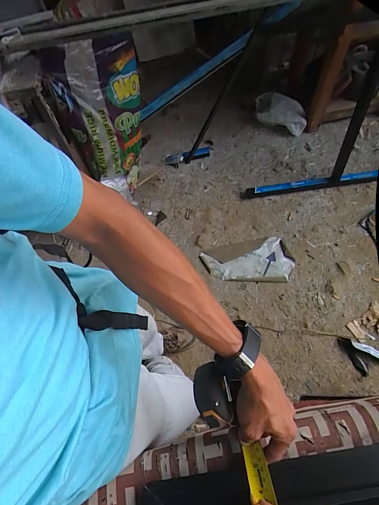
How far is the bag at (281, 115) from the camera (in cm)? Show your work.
Opposite edges: (255, 103), (307, 122)
Actual size ≈ 32.7 cm
Size in the image = √((307 − 255)² + (122 − 103)²) = 55 px
Focal length ≈ 280 px
Distance = focal length × actual size / size in the image = 280 × 32.7 / 55 = 166.5 cm
